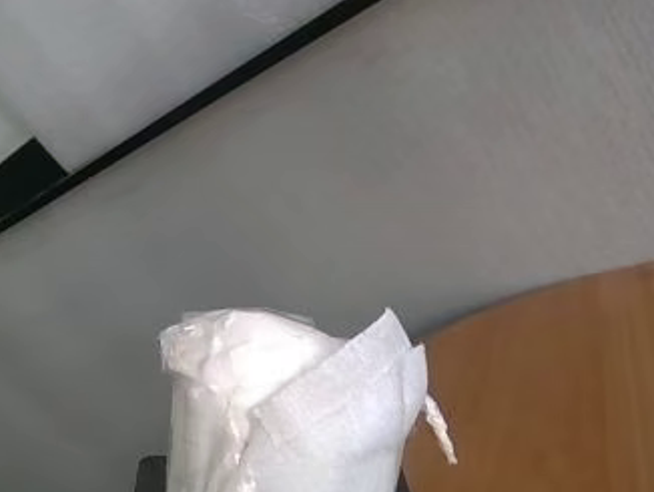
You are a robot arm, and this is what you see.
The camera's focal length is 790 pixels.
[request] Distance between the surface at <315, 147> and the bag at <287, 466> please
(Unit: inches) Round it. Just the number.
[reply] 18
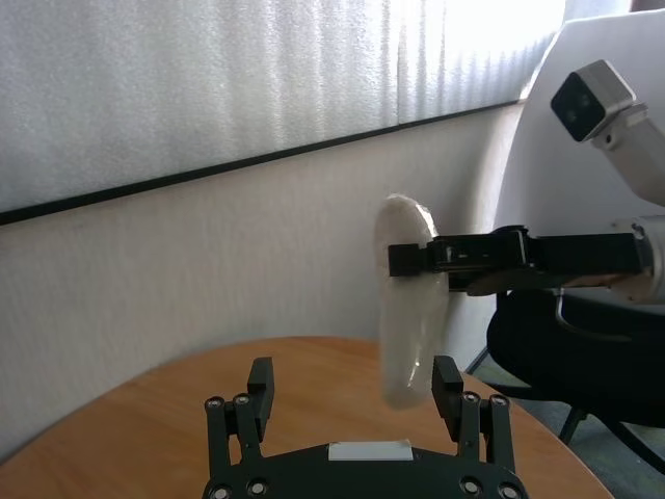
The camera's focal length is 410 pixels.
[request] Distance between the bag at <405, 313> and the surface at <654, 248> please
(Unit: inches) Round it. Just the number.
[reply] 6
